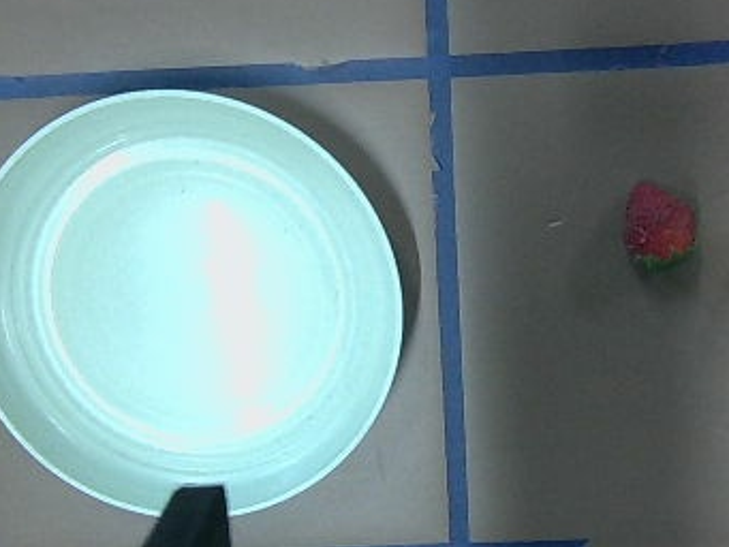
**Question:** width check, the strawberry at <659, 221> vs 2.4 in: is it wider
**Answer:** no

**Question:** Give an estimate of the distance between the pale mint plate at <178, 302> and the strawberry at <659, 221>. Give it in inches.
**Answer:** 8.7 in

